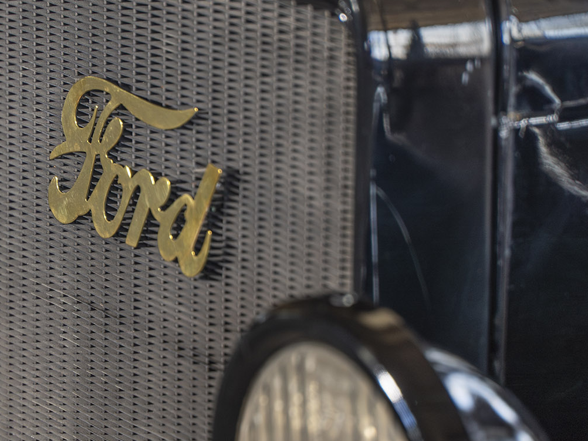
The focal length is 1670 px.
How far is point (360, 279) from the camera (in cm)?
87.3
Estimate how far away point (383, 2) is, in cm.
85.4
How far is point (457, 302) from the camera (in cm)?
88.5
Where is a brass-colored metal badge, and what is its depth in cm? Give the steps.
Pixel: (129, 181)
Edges: (66, 97), (203, 267)
Size in pixels = √((203 − 66)² + (267 − 97)²) = 218 px
Actual size ≈ 12.7 cm
Distance = focal length × actual size / size in pixels = 1670 × 12.7 / 218 = 97.3 cm
